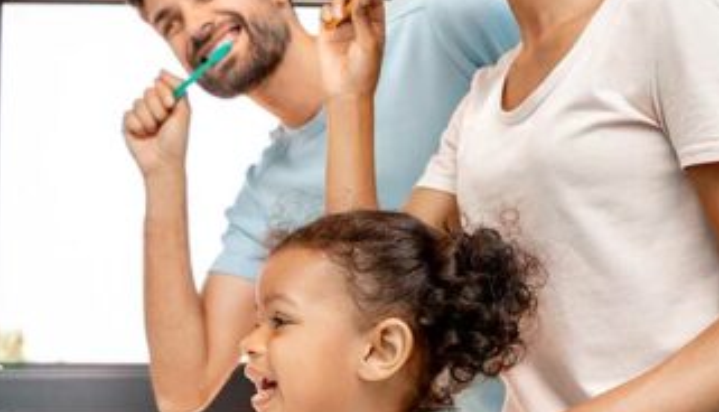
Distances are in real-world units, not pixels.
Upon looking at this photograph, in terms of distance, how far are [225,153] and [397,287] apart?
135 cm

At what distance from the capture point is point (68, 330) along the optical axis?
2353 millimetres

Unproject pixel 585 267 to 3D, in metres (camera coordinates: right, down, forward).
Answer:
(0.18, 0.05, 1.06)

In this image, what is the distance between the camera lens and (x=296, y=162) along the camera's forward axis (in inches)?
73.7

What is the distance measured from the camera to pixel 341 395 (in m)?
1.15

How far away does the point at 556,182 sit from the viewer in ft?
3.53

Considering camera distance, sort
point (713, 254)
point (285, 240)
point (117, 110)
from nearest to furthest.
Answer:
point (713, 254) → point (285, 240) → point (117, 110)

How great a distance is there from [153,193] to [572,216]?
83 centimetres

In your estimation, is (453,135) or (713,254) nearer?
(713,254)

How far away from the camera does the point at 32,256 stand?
2.39m

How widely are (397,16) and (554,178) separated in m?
0.79

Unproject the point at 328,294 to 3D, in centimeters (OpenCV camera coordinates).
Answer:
(-3, 8, 116)

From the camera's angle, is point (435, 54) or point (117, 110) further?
point (117, 110)

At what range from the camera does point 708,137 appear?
0.97 metres

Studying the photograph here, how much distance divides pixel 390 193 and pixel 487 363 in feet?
2.06

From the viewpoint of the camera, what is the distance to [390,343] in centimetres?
114

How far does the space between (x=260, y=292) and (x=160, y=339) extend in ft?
2.06

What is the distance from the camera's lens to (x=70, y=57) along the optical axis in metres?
2.45

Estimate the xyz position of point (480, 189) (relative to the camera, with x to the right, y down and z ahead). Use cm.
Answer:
(11, -2, 117)

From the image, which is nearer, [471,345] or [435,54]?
[471,345]

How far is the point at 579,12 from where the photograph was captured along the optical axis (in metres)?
1.18

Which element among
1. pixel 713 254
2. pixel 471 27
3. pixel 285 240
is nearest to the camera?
pixel 713 254

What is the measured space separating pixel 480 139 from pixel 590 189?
0.50ft
